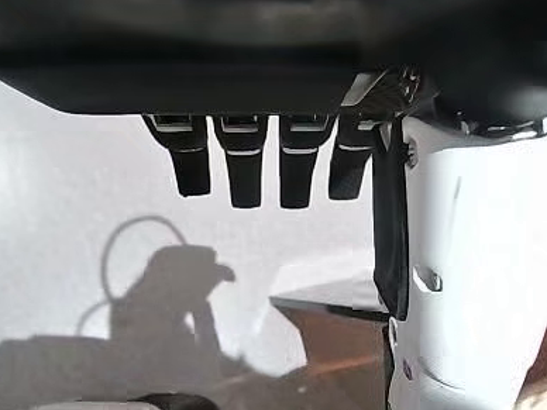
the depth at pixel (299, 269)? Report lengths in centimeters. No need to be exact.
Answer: 61 centimeters, roughly.
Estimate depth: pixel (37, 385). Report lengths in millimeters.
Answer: 500 millimeters or so.
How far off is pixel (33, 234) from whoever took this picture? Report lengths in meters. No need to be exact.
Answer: It's 0.55 meters away.
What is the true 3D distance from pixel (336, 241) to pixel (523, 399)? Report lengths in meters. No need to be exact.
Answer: Somewhere around 0.42 meters.
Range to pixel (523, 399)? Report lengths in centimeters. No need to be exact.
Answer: I'd say 22 centimeters.
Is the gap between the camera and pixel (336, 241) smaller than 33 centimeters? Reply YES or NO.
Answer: NO
